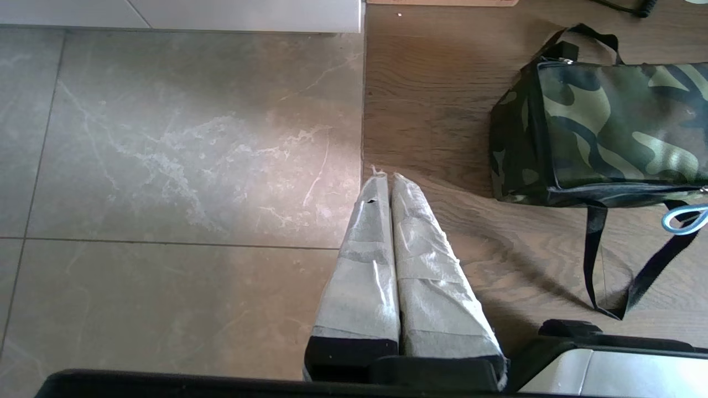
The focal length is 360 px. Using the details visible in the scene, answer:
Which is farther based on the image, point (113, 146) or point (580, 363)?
point (113, 146)

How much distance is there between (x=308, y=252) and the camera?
25.58 inches

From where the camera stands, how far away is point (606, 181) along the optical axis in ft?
1.629

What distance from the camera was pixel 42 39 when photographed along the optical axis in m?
0.738

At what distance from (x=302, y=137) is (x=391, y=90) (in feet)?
0.669

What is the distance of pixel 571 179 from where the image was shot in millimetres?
496

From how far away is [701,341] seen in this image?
0.627 meters

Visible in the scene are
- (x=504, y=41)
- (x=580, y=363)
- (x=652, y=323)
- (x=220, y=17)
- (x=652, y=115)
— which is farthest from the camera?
(x=504, y=41)

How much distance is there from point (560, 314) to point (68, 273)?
90.0cm

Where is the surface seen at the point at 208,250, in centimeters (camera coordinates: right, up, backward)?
(-26.6, -8.4, -64.9)

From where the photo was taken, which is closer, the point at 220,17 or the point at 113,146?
the point at 220,17

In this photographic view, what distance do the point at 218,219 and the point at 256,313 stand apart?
18.6cm

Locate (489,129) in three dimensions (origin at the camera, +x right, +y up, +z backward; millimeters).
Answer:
(266, 148, -700)

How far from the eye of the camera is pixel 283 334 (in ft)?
2.045

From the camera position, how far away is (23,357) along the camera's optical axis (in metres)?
0.634

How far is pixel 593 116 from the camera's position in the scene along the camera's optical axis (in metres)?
0.507

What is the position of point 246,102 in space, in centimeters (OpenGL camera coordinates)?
(-21.4, 20.2, -71.0)

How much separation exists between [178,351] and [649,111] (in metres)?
0.834

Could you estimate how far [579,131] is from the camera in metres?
0.505

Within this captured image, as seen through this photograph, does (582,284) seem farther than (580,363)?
Yes

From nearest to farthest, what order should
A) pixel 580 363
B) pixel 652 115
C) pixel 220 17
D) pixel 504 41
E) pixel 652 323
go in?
pixel 580 363
pixel 652 115
pixel 220 17
pixel 652 323
pixel 504 41

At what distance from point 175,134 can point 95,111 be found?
173 millimetres

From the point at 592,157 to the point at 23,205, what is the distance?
99.1cm
